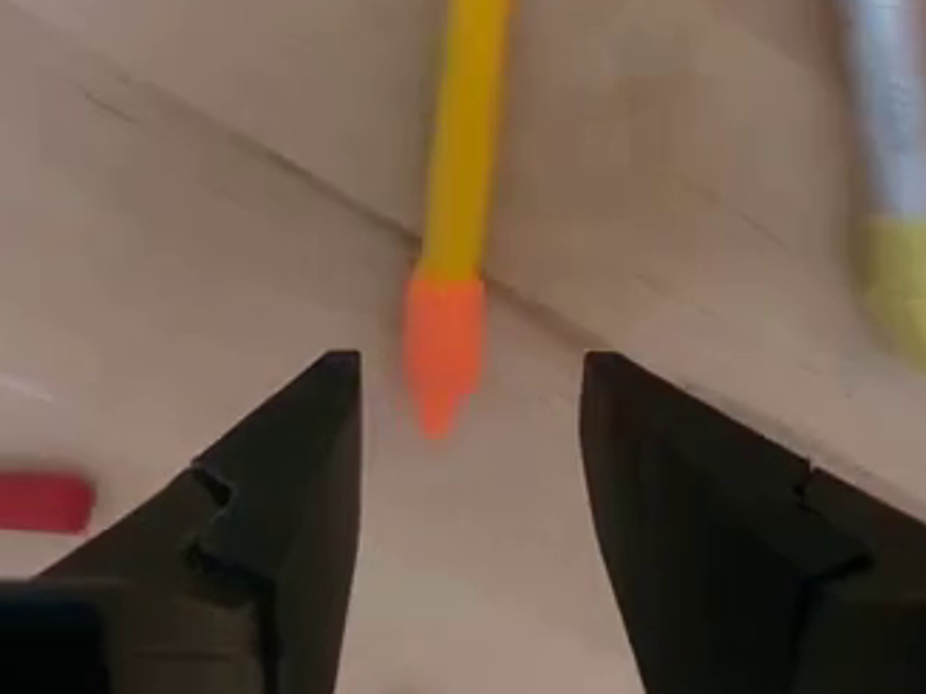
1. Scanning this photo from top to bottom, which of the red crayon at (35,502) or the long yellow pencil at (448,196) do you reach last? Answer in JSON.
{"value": "the red crayon"}
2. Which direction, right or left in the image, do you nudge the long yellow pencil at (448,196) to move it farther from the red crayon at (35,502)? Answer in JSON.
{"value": "right"}
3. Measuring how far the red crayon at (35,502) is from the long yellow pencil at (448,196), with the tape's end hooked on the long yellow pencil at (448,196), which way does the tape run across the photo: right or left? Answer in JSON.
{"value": "left"}
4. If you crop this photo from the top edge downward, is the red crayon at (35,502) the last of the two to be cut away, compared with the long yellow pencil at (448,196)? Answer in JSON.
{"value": "yes"}
